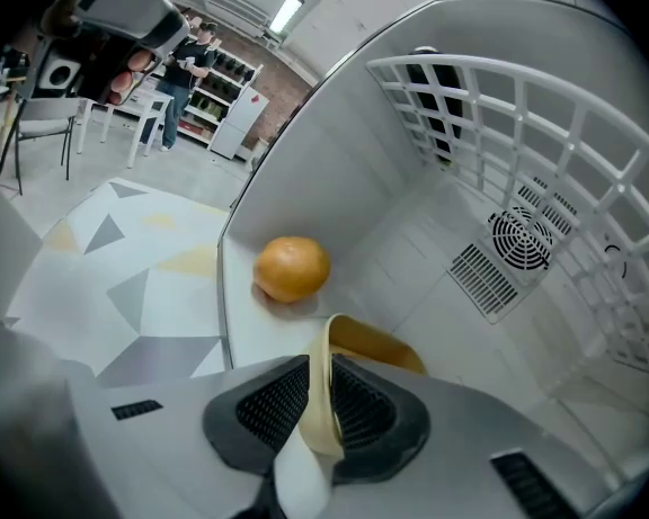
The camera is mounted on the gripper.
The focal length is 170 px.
Please tell me the depth of pixel x=266, y=227 as seen from the camera. Measure in millimeters. No need to be exact. Return JSON.
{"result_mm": 205}

What's the camera's distance to pixel x=221, y=264? Measure in millimeters. No need to be exact. Return JSON.
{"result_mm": 181}

In this picture, how far from the camera is pixel x=170, y=224? Measure in millimeters. No need to be exact. Return JSON.
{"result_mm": 206}

Not the pixel distance, the real one: how far is pixel x=290, y=269 from pixel x=221, y=264? Measure in millimeters. No need to be exact. Return JSON.
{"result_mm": 93}

So how far is pixel x=293, y=310 from pixel x=383, y=315? Measure in millimeters. No need to be exact. Return JSON.
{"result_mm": 140}

How far away does pixel x=290, y=269 sit from the point where this was shot? Measure in millimeters. No need to be exact. Return JSON.
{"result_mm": 154}

is pixel x=435, y=360 further away than 80 millimetres from cam
Return JSON.
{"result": true}

